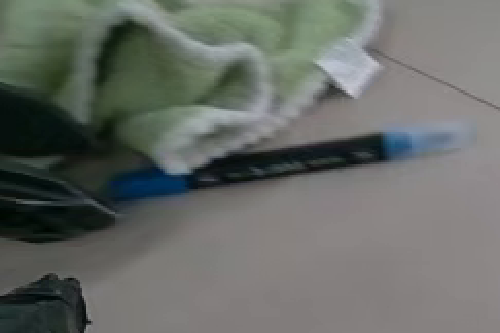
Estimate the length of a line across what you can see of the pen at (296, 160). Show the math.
True span: about 14.6 cm
Edge pixels: (107, 190), (471, 133)
Span in pixels = sqrt((471 - 107)^2 + (190 - 133)^2) = 368 px
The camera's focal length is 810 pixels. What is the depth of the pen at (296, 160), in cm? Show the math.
Distance from the camera = focal length * true span / span in pixels = 810 * 14.6 / 368 = 32.1 cm
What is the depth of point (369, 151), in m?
0.317
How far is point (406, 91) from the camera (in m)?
0.352
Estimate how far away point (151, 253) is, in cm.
30.1
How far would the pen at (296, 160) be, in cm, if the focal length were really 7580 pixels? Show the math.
Distance from the camera = focal length * true span / span in pixels = 7580 * 14.6 / 368 = 300.7 cm
